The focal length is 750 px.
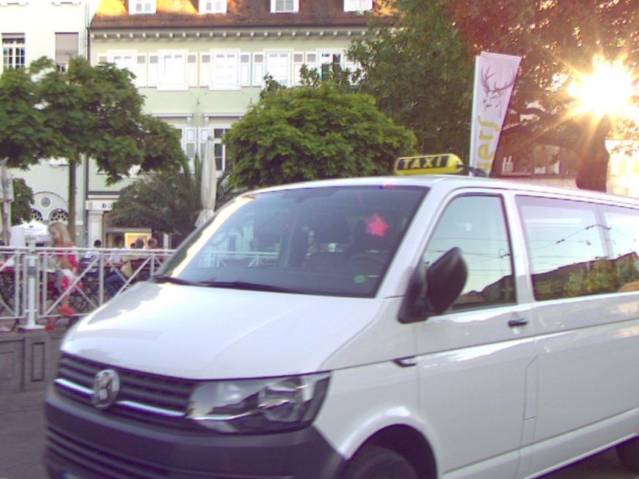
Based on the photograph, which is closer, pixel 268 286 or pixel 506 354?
pixel 268 286

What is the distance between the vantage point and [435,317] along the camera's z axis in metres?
3.61

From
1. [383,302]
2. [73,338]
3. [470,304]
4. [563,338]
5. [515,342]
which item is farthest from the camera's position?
[563,338]

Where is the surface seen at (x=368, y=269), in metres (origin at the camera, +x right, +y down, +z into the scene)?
(0.21, 0.14, 3.58)

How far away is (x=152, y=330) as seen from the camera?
132 inches

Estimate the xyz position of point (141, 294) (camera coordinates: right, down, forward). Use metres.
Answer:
(-0.92, 0.28, 3.83)

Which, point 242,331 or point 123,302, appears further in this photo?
point 123,302

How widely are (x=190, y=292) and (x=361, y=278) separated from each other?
0.85m

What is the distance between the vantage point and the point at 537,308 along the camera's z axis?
4375 millimetres

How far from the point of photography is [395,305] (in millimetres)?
3437

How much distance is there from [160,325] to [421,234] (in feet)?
4.21

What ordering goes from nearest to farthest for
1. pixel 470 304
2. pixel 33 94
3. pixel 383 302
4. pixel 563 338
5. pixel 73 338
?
pixel 383 302 < pixel 73 338 < pixel 470 304 < pixel 563 338 < pixel 33 94

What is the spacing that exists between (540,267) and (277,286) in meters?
2.34

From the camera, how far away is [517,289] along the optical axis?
4.29 m

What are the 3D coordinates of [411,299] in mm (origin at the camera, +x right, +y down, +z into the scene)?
(384, 258, 3456)

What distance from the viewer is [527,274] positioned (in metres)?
4.38

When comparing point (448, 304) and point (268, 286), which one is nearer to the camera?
point (268, 286)

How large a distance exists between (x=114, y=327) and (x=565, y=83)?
79.9 ft

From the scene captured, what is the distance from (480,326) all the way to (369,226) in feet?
4.48

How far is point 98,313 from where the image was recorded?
378 centimetres

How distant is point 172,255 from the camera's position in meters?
4.55

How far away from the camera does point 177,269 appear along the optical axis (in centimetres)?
420

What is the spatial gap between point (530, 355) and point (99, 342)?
2272 millimetres
